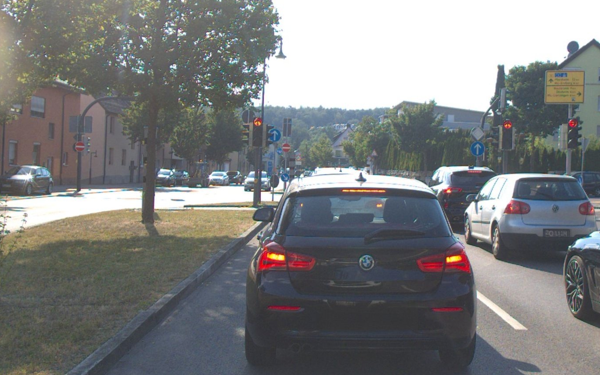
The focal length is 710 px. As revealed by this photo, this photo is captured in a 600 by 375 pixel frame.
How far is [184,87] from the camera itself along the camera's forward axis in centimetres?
1685

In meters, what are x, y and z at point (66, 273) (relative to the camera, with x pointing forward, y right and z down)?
(9.41, -3.03, 1.06)

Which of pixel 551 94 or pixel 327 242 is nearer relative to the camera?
pixel 327 242

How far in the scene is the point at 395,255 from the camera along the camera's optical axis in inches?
192

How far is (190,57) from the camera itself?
14848 mm

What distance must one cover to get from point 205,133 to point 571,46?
40.1m

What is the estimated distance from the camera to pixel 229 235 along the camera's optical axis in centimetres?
1461

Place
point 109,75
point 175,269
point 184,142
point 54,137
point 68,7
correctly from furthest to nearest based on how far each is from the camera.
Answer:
point 184,142 → point 54,137 → point 109,75 → point 175,269 → point 68,7

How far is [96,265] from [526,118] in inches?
1822

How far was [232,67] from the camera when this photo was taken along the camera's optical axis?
16201 millimetres

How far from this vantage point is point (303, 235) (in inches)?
200

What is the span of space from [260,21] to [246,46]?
972 mm

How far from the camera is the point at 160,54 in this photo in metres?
15.6

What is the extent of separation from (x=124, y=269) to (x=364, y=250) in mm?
5634

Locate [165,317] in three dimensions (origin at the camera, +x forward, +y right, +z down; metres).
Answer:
(7.12, -1.32, 1.21)

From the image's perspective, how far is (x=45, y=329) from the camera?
243 inches

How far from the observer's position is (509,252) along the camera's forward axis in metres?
12.3

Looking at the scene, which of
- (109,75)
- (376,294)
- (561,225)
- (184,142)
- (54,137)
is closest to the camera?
(376,294)

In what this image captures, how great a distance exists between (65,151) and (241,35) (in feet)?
135

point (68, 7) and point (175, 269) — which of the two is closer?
point (68, 7)

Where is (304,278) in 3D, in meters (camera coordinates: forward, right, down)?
(4.94, 0.03, 0.60)

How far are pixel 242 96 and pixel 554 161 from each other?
43.9 m

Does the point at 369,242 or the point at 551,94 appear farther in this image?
the point at 551,94
